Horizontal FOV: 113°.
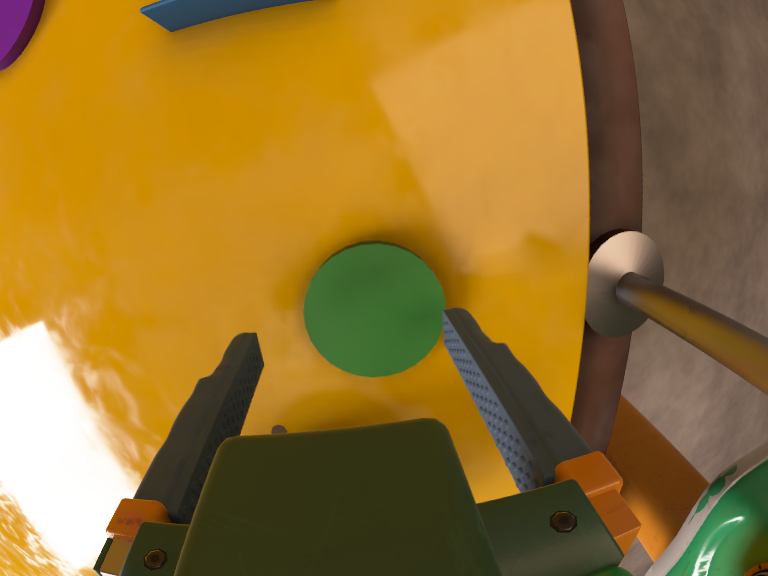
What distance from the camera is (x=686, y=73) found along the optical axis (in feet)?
2.727

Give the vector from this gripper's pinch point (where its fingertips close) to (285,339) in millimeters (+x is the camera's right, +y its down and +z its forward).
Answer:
(-38, 5, 34)

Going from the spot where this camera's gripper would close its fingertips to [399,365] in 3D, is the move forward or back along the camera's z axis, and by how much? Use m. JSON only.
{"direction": "forward", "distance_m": 0.031}

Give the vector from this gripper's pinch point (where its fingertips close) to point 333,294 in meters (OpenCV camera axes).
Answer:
(-0.010, -0.019, 0.018)

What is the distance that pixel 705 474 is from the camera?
137.6 centimetres

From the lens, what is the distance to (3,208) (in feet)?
0.541

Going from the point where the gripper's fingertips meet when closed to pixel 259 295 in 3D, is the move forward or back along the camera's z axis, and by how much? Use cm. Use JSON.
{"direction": "forward", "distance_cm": 2.6}

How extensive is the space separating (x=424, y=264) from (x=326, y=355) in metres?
0.067

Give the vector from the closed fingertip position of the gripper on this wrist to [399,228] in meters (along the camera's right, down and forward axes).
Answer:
(0.022, -0.051, 0.020)

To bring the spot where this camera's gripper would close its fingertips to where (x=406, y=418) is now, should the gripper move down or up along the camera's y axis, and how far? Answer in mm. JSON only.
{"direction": "down", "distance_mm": 55}

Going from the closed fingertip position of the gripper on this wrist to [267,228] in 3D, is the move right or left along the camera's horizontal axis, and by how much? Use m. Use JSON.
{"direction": "left", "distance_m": 0.043}

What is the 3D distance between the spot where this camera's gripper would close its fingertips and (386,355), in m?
0.035

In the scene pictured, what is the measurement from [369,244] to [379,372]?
0.067m

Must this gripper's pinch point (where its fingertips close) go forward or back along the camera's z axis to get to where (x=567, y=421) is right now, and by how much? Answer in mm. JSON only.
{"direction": "back", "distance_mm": 80}

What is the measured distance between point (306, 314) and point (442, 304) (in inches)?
2.63

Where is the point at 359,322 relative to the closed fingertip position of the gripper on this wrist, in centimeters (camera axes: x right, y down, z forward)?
(0.2, -0.5, 2.3)

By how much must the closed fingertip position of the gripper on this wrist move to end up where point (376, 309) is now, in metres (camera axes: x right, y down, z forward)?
(0.011, -0.012, 0.021)

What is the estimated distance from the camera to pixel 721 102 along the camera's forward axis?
2.811 ft

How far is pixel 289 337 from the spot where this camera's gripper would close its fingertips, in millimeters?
49

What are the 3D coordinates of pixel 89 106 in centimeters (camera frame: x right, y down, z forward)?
(-16.4, -10.1, 15.5)
